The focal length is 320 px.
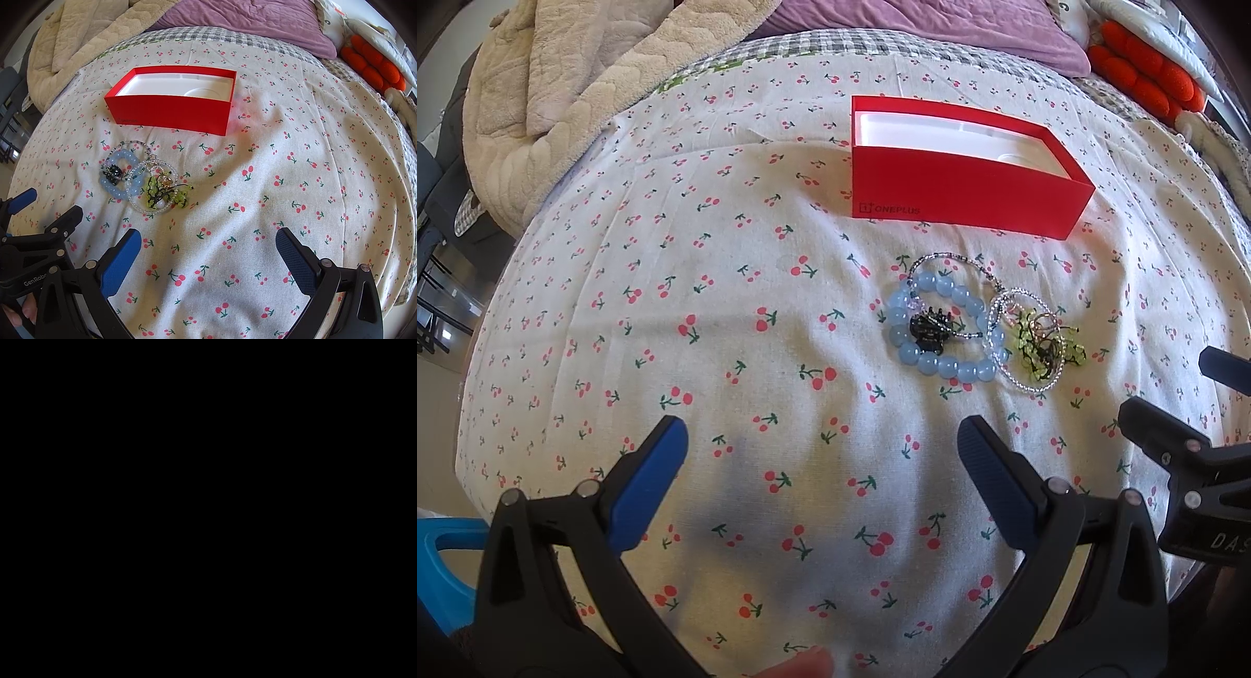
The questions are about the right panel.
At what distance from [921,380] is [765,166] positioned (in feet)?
0.648

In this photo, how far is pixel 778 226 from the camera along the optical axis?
202 mm

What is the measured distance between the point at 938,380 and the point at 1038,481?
0.094m

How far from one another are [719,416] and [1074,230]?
0.959 ft

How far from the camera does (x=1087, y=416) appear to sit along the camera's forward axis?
0.435 ft

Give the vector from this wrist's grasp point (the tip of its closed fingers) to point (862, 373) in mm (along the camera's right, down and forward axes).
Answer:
(22, -13, 29)

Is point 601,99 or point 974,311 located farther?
point 601,99

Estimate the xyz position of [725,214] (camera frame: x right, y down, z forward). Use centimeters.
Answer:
(-6.8, -8.3, 21.5)

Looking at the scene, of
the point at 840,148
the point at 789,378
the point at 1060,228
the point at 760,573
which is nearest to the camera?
the point at 760,573

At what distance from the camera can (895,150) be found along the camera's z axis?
0.160 metres

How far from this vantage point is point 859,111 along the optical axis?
21.4 centimetres

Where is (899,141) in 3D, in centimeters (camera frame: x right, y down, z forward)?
(5.7, -13.5, 19.9)

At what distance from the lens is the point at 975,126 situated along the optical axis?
0.667ft

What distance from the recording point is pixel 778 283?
7.31 inches

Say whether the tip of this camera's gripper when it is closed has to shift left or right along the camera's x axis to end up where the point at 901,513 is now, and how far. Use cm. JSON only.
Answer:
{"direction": "right", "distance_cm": 3.7}

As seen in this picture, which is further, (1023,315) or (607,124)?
(607,124)

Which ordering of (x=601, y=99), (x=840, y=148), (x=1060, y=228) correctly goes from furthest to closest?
(x=601, y=99) > (x=840, y=148) > (x=1060, y=228)

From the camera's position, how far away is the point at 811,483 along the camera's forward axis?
0.133 m

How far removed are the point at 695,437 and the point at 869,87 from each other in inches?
15.78

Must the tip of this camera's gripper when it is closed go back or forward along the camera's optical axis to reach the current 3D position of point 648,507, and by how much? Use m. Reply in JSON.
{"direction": "back", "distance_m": 0.059}

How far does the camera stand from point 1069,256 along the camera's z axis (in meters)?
0.183

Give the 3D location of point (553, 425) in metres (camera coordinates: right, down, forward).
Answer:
(-0.185, 0.066, 0.159)

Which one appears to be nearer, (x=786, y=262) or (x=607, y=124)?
(x=786, y=262)

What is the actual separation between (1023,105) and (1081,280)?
11.99 inches

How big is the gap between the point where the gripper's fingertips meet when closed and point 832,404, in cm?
2.2

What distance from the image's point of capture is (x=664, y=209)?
0.762 ft

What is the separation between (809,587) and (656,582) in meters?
0.079
